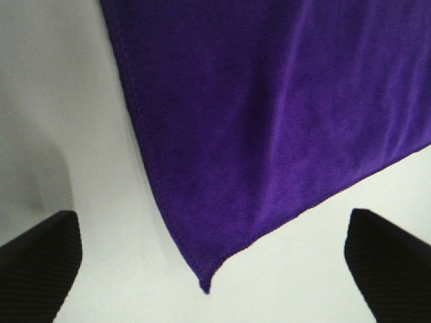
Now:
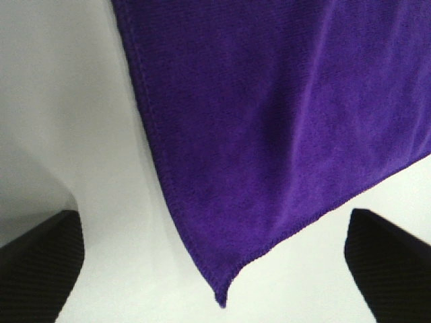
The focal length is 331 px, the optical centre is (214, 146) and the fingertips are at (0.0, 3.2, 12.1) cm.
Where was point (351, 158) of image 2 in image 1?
[326, 159]
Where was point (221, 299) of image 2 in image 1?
[205, 286]
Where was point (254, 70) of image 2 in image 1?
[232, 77]
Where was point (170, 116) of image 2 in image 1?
[157, 116]
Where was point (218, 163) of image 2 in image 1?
[201, 160]
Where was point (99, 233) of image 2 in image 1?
[92, 221]
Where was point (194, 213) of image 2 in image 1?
[180, 206]
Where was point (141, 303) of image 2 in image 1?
[131, 291]
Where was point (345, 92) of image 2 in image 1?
[318, 98]
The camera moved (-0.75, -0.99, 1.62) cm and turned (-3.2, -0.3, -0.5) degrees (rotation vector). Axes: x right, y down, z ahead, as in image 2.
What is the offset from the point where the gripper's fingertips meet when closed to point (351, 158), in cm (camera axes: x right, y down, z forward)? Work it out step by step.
Same point in image 1: (326, 159)
Lens distortion: small
With the camera's turn undone = (326, 159) rotated by (3.2, 0.3, 0.5) degrees = (328, 141)
Shift in x = 328 - 351 = -23 px
Pixels from centre = 328 - 214 = 114 px
Depth = (focal length * move right - pixels from centre * move ahead) / shift = (331 * (-0.75) - 114 * 1.62) / (-23) = (-248.25 - 184.68) / (-23) = -432.93 / (-23) = 18.8 cm
Right of the camera = (x - centre x) * depth / focal length = (351 - 214) * 18.8 / 331 = 7.8 cm
Down from the camera = (y - centre y) * depth / focal length = (158 - 146) * 18.8 / 331 = 0.7 cm
From the fingertips = (right, down, depth) - fingertips = (7.8, 0.7, 18.8) - (0.0, 3.2, 12.1) = (7.8, -2.5, 6.7) cm
Between the fingers? no
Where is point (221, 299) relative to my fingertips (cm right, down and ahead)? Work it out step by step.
Same point in image 1: (205, 286)
Lens distortion: small
With the camera's turn undone = (205, 286) rotated by (3.2, 0.3, 0.5) degrees = (206, 265)
Shift in y = 265 - 299 = -34 px
Pixels from centre = 265 - 146 = 119 px
Depth = (focal length * move down - pixels from centre * move ahead) / shift = (331 * (-0.99) - 119 * 1.62) / (-34) = (-327.69 - 192.78) / (-34) = -520.47 / (-34) = 15.3 cm
Right of the camera = (x - centre x) * depth / focal length = (221 - 214) * 15.3 / 331 = 0.3 cm
Down from the camera = (y - centre y) * depth / focal length = (299 - 146) * 15.3 / 331 = 7.1 cm
From the fingertips = (right, down, depth) - fingertips = (0.3, 7.1, 15.3) - (0.0, 3.2, 12.1) = (0.3, 3.9, 3.2) cm
Between the fingers? no
